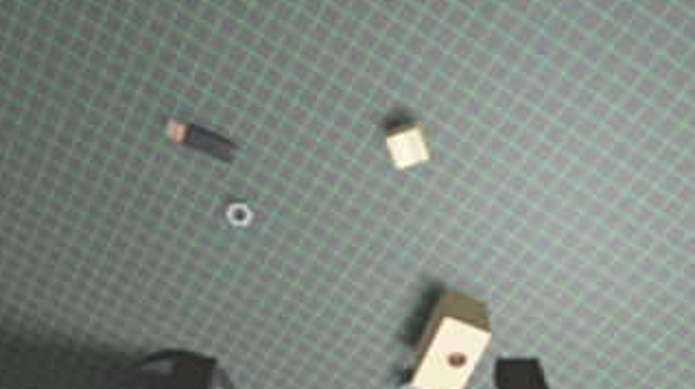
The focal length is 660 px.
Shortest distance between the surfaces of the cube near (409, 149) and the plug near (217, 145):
10 centimeters
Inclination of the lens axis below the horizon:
67°
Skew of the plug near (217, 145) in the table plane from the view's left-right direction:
22°
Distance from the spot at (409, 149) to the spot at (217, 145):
13 centimeters
